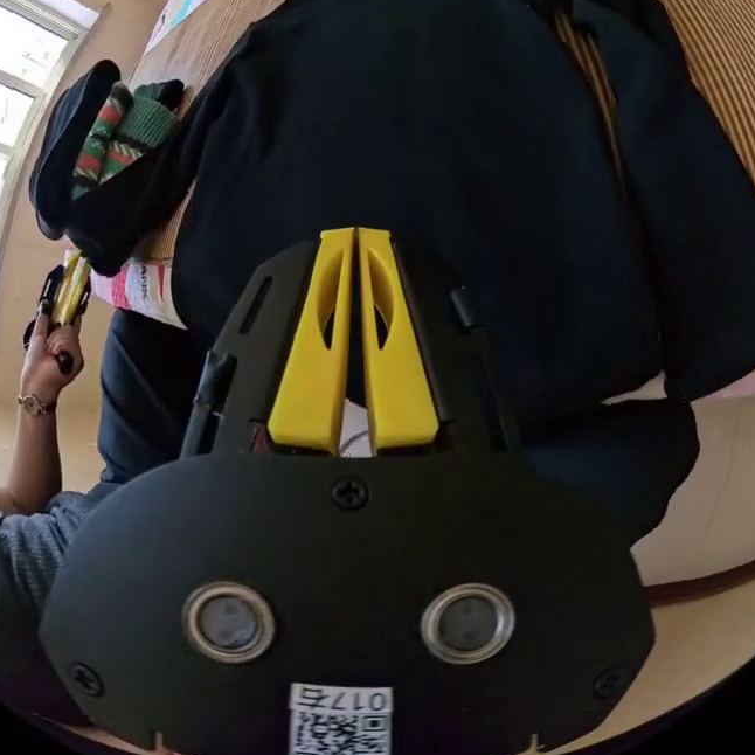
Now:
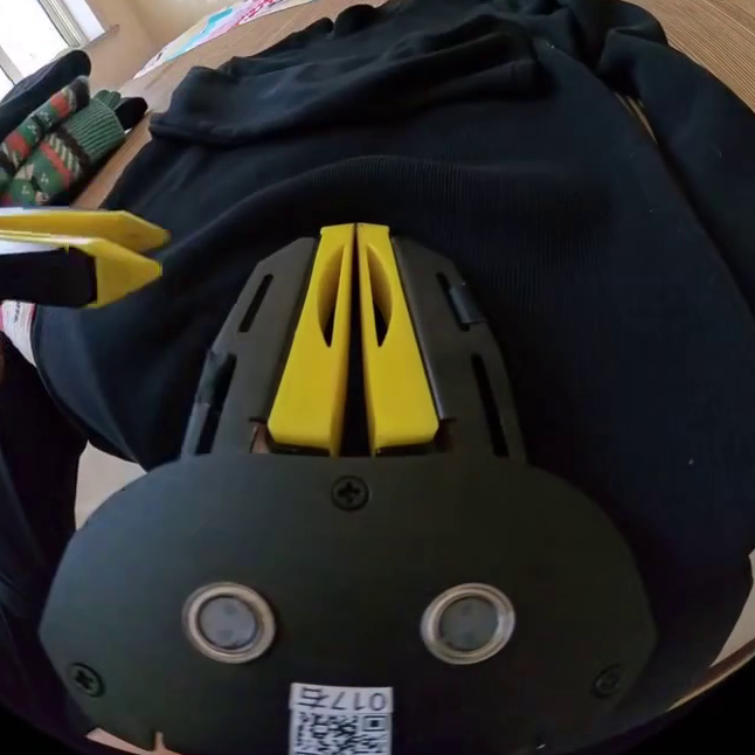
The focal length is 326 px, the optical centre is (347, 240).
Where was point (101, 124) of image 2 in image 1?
[153, 118]
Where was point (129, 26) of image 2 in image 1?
[120, 0]
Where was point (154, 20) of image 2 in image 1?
out of view
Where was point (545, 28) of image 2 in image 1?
out of view
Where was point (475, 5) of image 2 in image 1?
out of view
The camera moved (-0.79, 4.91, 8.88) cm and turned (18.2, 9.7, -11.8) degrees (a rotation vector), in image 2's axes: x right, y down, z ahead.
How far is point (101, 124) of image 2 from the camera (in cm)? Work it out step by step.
Same point in image 1: (153, 118)
Lens distortion: too large to triangulate
Depth: about 43.3 cm
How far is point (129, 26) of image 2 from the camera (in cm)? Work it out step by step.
Same point in image 1: (120, 0)
Lens distortion: too large to triangulate
Depth: about 144.5 cm
